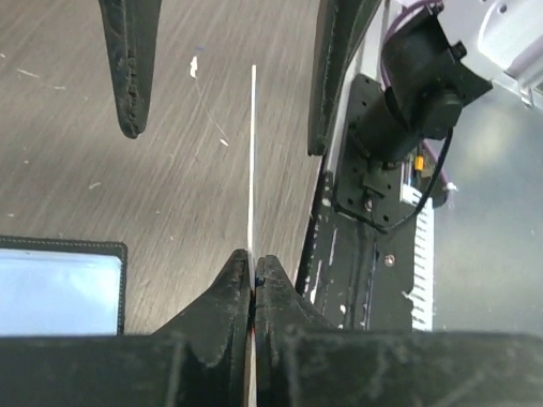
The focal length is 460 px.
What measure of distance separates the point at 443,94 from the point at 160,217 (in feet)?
0.812

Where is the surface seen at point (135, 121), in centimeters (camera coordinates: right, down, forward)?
(-4.4, -2.6, 14.8)

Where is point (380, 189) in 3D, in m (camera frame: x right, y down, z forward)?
(0.108, -0.014, 0.463)

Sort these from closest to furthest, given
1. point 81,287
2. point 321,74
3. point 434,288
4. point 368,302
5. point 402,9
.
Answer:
point 321,74
point 81,287
point 368,302
point 434,288
point 402,9

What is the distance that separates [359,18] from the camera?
0.458ft

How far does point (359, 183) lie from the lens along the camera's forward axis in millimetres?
456

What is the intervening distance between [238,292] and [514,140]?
645mm

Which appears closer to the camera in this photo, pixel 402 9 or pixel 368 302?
pixel 368 302

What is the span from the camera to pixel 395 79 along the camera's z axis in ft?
1.338

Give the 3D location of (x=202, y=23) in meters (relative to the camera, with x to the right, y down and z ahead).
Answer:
(-0.073, -0.191, 0.489)

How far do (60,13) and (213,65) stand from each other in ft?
0.483

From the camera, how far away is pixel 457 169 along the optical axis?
55.1cm

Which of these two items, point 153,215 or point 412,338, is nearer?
point 412,338

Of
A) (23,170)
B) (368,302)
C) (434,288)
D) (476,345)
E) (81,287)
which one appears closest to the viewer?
(476,345)

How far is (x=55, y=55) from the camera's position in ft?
1.276

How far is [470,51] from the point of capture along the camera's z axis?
0.354 m

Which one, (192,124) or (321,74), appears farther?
(192,124)

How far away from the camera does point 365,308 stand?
0.396 m

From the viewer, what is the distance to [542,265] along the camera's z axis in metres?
0.530

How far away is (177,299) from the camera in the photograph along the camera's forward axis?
33.2cm

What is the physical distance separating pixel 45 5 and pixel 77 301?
0.279 meters

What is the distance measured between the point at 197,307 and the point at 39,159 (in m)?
0.294

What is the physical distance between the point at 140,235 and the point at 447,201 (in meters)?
0.338
